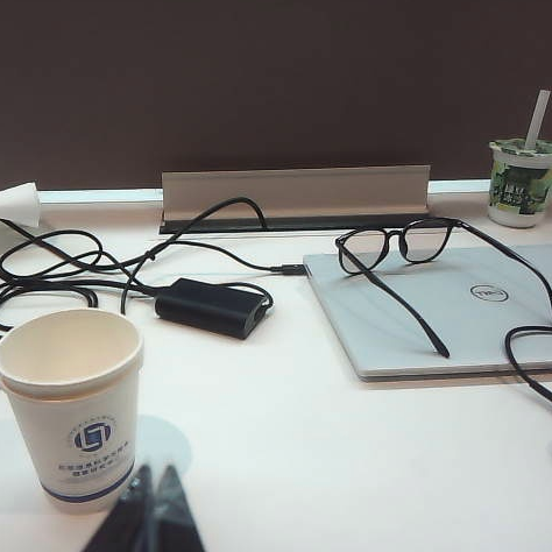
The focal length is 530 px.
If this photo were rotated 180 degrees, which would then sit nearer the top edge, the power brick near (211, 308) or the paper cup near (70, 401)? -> the paper cup
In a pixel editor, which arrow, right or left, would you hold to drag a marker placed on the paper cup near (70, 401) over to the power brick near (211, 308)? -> right
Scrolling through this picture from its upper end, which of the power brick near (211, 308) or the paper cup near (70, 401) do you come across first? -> the power brick
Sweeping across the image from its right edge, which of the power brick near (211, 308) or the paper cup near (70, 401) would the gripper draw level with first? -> the power brick
